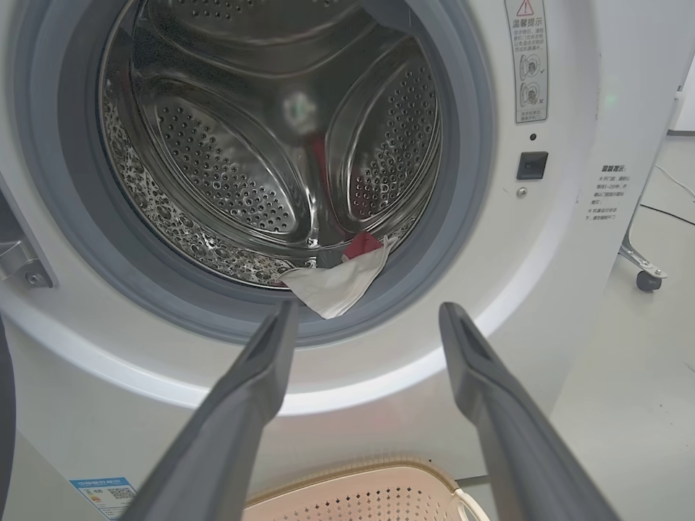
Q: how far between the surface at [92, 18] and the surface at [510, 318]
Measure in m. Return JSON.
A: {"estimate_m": 0.381}
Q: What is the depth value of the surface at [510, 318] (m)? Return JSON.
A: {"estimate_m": 0.308}
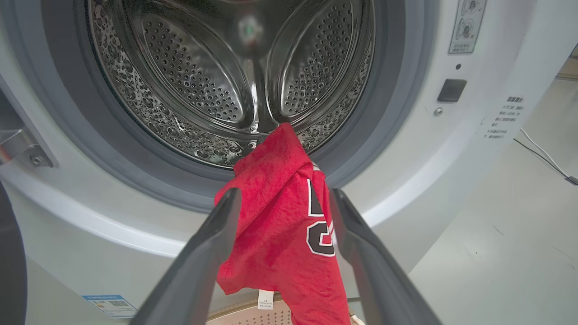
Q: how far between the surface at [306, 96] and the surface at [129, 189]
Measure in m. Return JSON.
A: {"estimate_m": 0.437}
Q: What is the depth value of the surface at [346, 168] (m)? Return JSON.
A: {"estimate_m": 0.237}
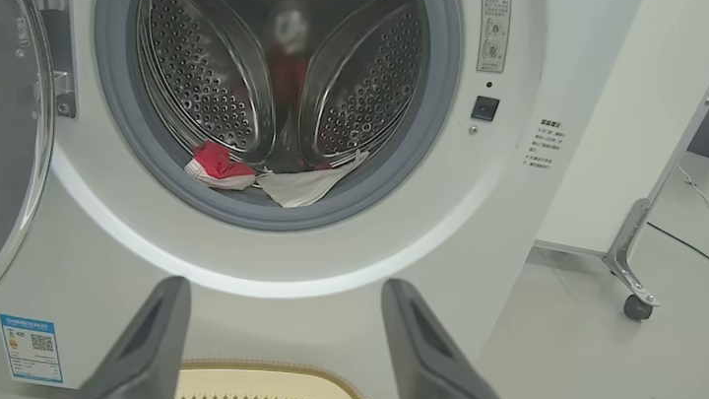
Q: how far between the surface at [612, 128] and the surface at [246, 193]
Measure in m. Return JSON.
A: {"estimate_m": 0.942}
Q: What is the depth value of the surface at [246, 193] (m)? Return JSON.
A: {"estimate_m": 0.500}
